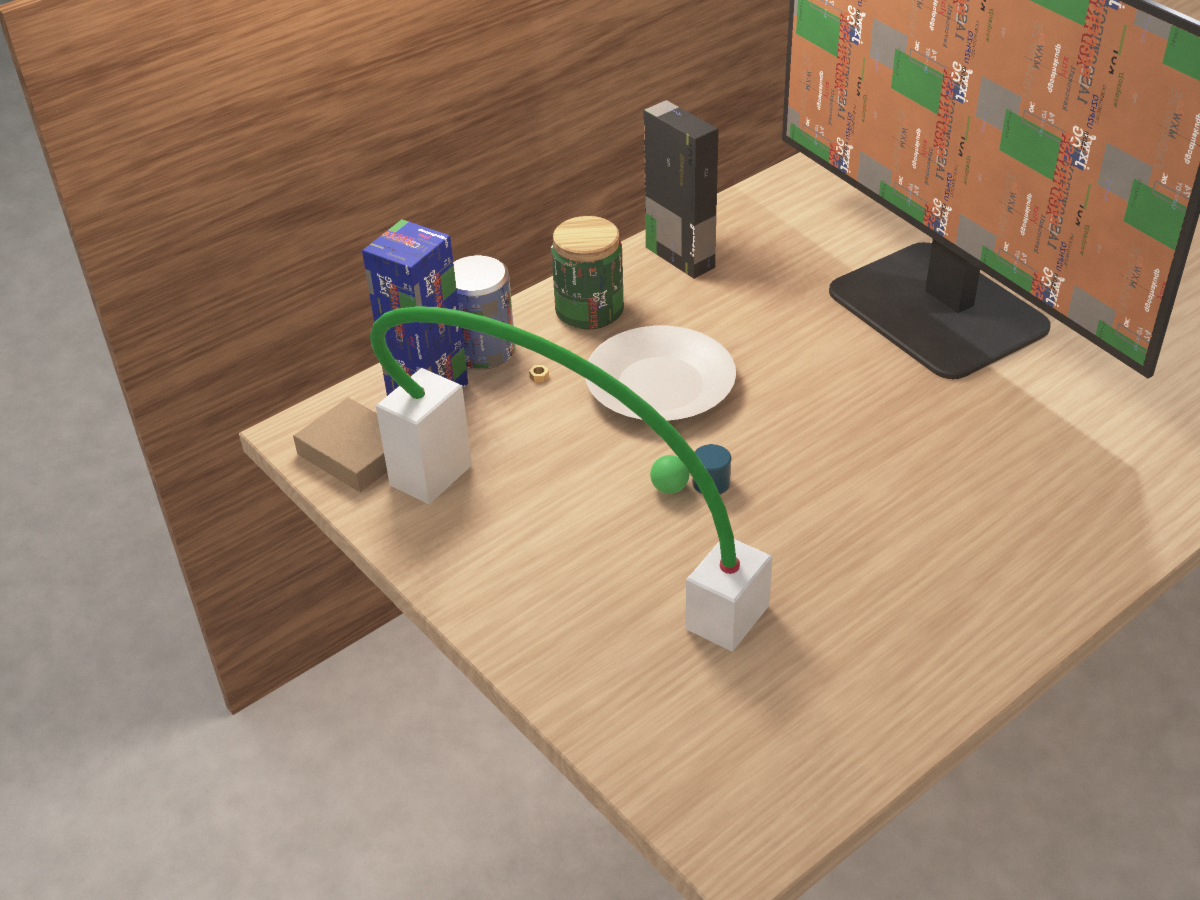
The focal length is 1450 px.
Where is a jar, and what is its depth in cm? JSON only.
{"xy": [587, 272], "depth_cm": 163.0}
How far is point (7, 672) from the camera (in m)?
2.394
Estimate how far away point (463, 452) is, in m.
1.498
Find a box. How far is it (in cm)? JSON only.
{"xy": [345, 444], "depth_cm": 151.3}
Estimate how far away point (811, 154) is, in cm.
177.6
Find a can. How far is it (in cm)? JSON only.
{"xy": [485, 299], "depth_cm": 157.5}
